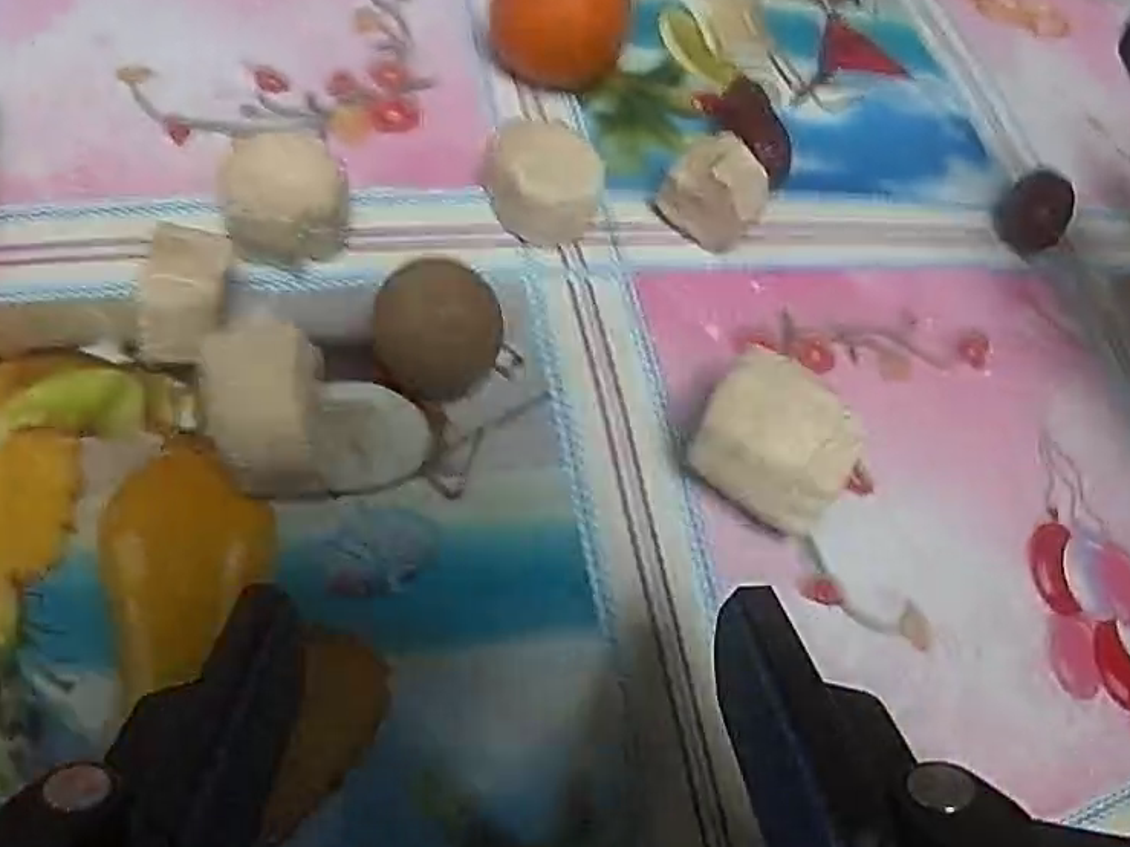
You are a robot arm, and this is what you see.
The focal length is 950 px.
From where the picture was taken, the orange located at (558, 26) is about 0.199 m away.
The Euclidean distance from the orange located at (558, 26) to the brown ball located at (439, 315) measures 0.080 m.
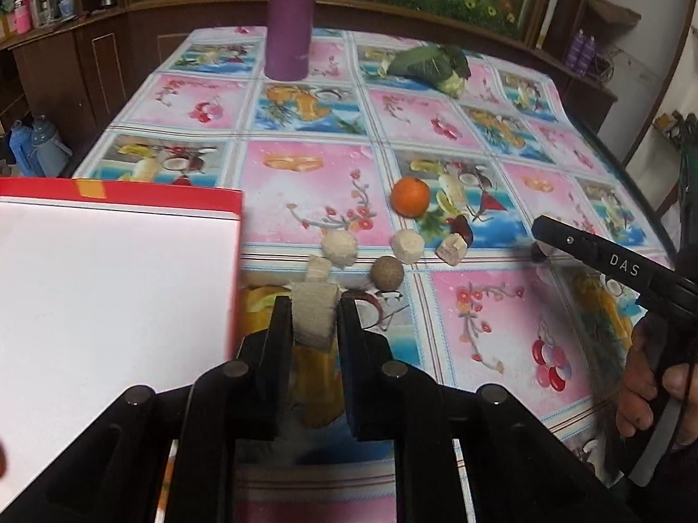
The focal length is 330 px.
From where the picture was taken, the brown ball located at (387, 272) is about 0.206 m away.
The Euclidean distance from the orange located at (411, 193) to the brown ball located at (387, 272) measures 0.077 m.
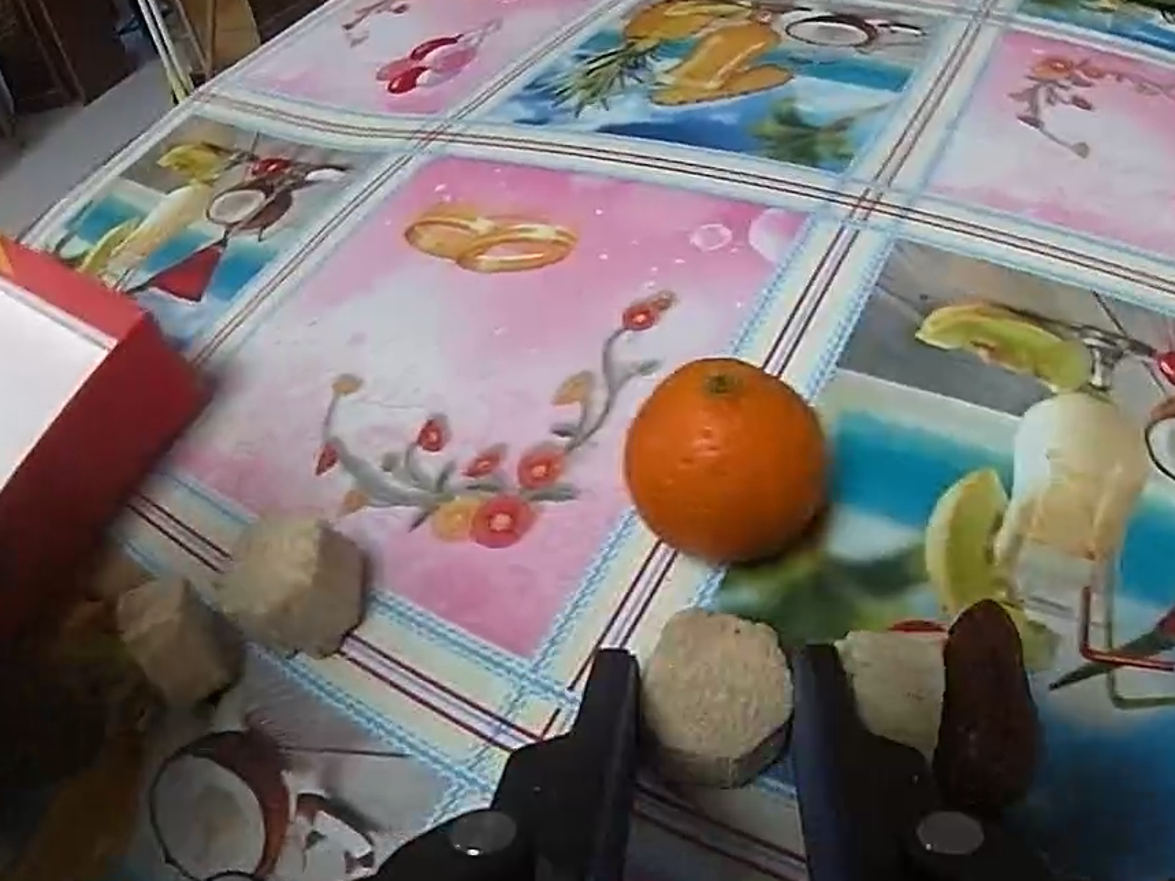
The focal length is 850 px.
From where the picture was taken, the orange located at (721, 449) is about 0.128 m away.
